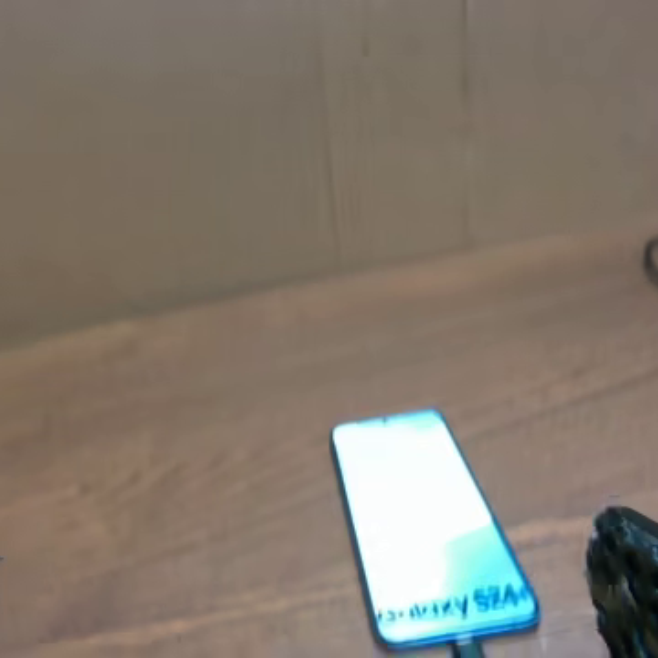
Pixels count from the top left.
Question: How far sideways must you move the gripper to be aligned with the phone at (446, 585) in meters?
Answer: 0.084 m right.

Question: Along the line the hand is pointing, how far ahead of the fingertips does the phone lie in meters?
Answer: ~0.130 m.

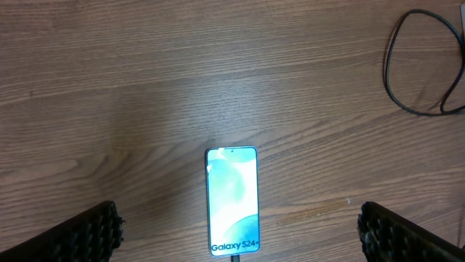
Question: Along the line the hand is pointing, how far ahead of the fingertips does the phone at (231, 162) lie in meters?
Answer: ~0.216 m.

